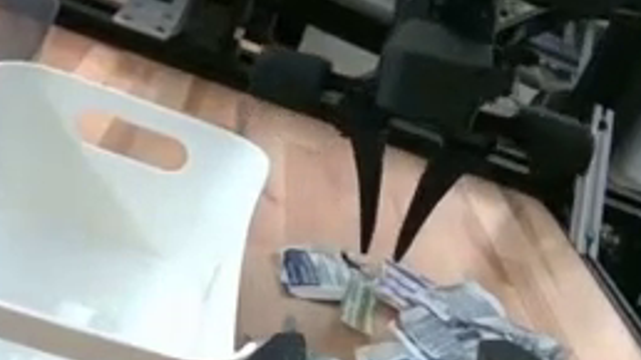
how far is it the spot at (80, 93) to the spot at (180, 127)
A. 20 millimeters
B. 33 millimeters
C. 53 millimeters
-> C
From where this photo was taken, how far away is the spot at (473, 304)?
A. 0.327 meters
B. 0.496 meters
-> B
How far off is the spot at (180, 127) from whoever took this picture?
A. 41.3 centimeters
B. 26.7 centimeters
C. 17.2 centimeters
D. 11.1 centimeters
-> A
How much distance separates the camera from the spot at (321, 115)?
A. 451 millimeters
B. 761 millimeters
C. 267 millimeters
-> A
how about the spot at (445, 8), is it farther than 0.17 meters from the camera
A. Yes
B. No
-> A
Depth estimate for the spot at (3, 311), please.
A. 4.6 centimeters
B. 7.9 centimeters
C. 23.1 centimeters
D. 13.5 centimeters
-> C
